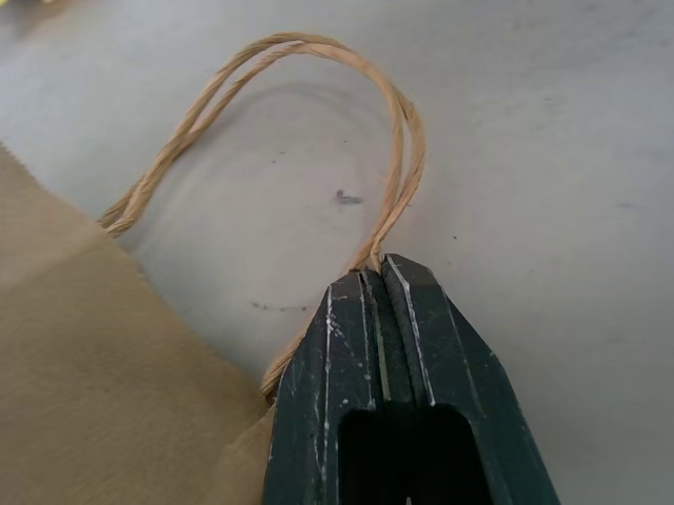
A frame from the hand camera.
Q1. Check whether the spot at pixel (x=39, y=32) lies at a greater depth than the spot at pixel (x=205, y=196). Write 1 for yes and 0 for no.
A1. 1

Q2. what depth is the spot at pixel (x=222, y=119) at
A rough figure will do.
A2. About 6 inches.

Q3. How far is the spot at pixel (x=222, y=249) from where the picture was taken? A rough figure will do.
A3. I'd say 5 inches.

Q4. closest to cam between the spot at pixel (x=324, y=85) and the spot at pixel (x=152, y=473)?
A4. That would be the spot at pixel (x=152, y=473).

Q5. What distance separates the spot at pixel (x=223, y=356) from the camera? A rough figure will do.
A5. Looks like 4 inches.

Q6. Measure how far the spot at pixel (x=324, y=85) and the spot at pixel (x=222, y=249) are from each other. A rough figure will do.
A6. I get 3 inches.

